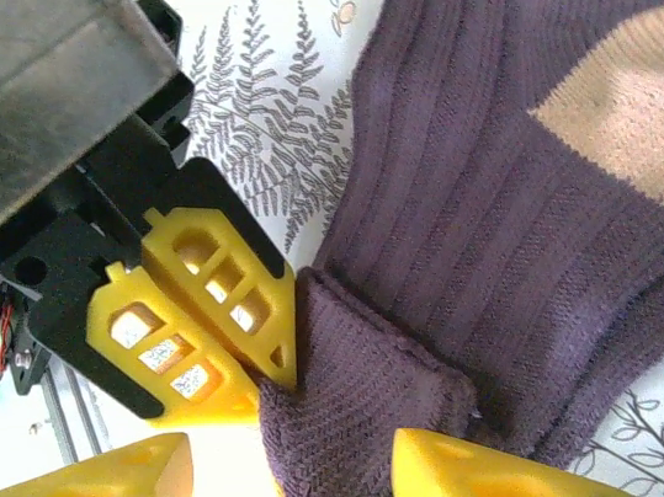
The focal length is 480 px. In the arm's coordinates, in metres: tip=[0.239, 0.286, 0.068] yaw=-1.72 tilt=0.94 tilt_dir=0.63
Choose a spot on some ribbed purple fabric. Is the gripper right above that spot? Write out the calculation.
Ribbed purple fabric: at (511, 255)
Spot straight below the gripper: (367, 435)
Gap right in the image ≈ 0.026 m
Gap up in the image ≈ 0.042 m
Image right, in the arm's axes = (cos(yaw), sin(yaw)) = (cos(-1.72), sin(-1.72)) = (-0.149, -0.989)
Image up, in the arm's axes = (-sin(yaw), cos(yaw)) = (0.989, -0.149)
Move = gap right · image right + gap up · image up = 0.026 · (-0.149, -0.989) + 0.042 · (0.989, -0.149) = (0.038, -0.032) m
New position = tip + move = (0.239, 0.286) + (0.038, -0.032) = (0.277, 0.254) m
Length of the move = √(0.038² + (-0.032)²) = 0.050 m
Lined up (within 0.02 m)? 0.050 ≥ 0.02, so no
